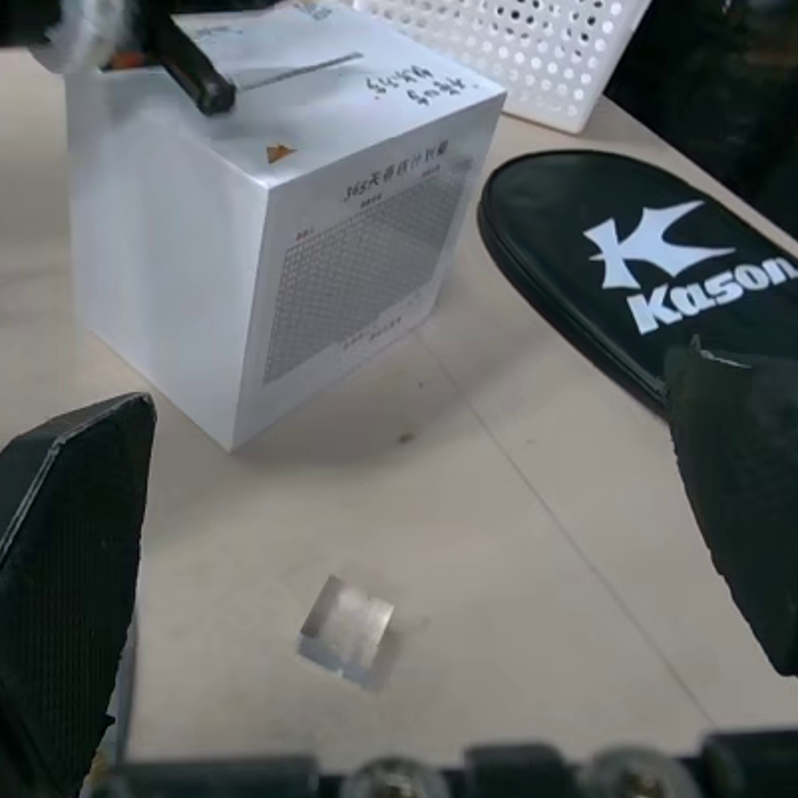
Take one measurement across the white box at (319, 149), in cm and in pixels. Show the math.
Real size: about 21.7 cm
Opposite edges: (80, 313), (450, 61)
Size in pixels = sqrt((450 - 80)^2 + (313 - 61)^2) = 448 px
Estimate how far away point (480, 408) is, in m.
0.43
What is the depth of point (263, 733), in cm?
27.6
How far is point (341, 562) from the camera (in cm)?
33.7
